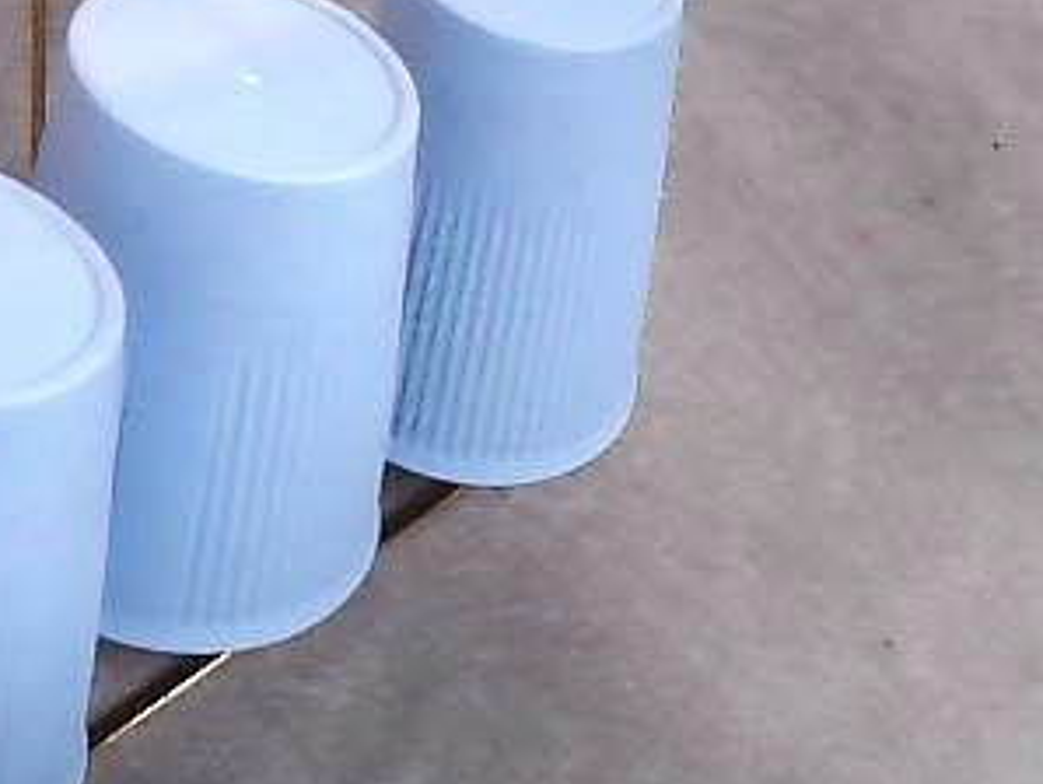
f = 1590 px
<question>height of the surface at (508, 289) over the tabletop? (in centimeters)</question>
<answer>Approximately 10 cm</answer>
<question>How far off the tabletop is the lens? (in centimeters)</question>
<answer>Approximately 33 cm</answer>
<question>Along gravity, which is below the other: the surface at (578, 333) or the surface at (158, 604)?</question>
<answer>The surface at (158, 604)</answer>
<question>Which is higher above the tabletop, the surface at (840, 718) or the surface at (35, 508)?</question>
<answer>The surface at (35, 508)</answer>
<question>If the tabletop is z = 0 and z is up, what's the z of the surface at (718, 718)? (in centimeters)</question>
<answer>Approximately 0 cm</answer>
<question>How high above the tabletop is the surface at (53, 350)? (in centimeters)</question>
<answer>Approximately 15 cm</answer>
